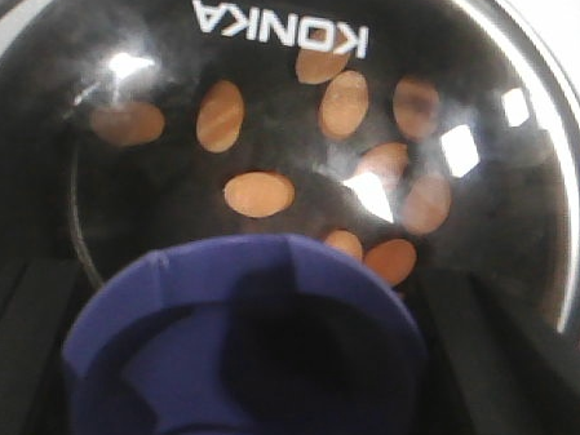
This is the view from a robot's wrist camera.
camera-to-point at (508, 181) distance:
214 mm.
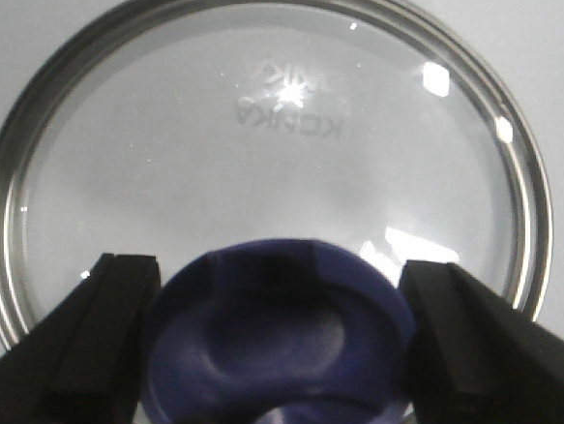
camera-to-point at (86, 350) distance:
116 mm.
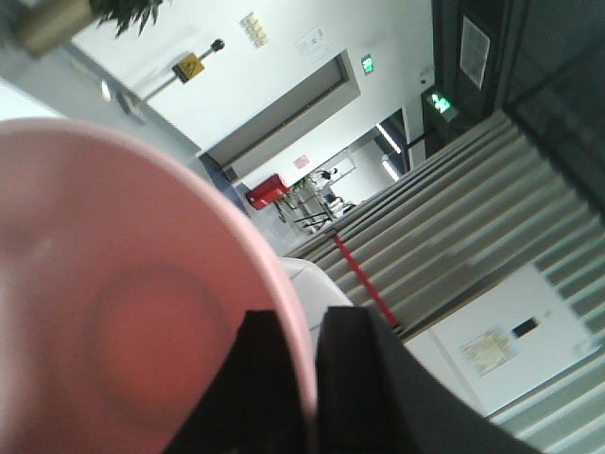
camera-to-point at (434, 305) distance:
2851 mm.
